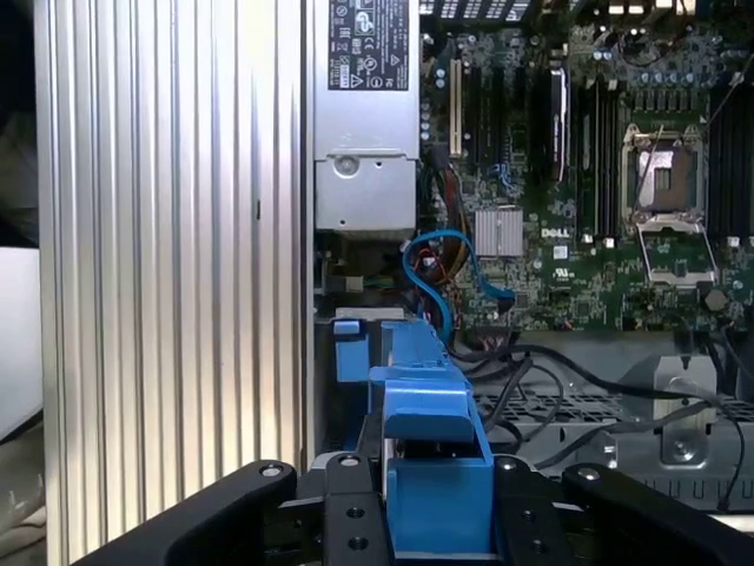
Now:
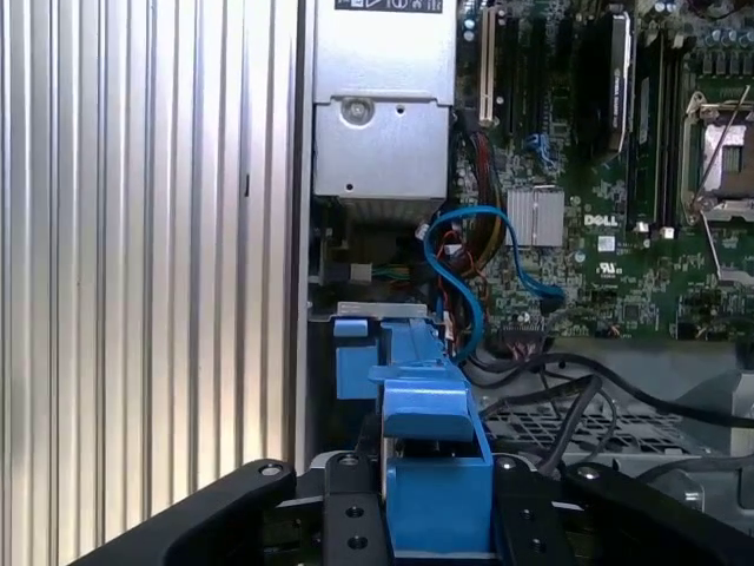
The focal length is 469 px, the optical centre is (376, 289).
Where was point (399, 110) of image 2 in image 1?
[378, 163]
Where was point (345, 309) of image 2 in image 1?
[342, 313]
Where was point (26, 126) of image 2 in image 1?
[72, 166]
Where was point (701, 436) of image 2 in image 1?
[635, 409]
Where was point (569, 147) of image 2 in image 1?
[527, 173]
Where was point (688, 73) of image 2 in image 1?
[624, 108]
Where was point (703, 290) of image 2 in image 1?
[642, 289]
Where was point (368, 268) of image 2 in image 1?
[360, 280]
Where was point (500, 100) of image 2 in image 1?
[467, 136]
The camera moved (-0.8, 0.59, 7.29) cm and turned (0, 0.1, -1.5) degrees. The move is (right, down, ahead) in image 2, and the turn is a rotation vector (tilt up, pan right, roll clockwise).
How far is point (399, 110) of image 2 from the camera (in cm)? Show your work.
Same point in image 1: (378, 163)
Lens distortion: small
Corrected for the turn = (378, 163) rotated by (0, -0.1, 1.5) degrees = (380, 163)
Parallax in y = 163 - 110 = 53 px
Pixels from centre = 163 - 289 = -126 px
Depth = (focal length × move down - pixels from centre × move ahead) / parallax = (469 × 0.59 - (-126) × 7.29) / 53 = (276.71 - (-918.54)) / 53 = 1195.25 / 53 = 22.6 cm
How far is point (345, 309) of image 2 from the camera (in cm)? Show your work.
Same point in image 1: (342, 313)
Lens distortion: small
Corrected for the turn = (342, 313) rotated by (0, -0.1, 1.5) degrees = (341, 312)
Parallax in x = 341 - 345 = -4 px, too small to triangulate
Depth by eye ≈ 23.0 cm
